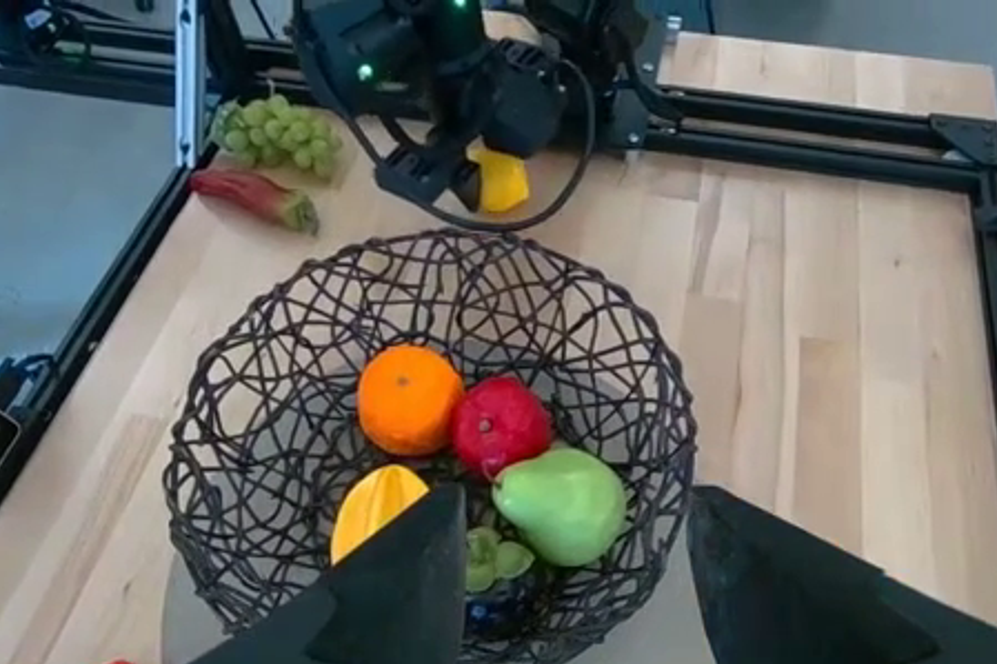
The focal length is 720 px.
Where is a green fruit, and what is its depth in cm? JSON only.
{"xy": [560, 498], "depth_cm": 42.9}
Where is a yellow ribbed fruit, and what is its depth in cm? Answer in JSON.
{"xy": [387, 489], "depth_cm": 45.4}
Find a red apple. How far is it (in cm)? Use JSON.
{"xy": [502, 429], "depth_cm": 47.4}
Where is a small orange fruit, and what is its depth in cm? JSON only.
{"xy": [414, 387], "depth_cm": 49.3}
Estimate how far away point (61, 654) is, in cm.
47.7
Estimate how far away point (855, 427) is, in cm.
54.4
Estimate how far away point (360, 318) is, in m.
0.56
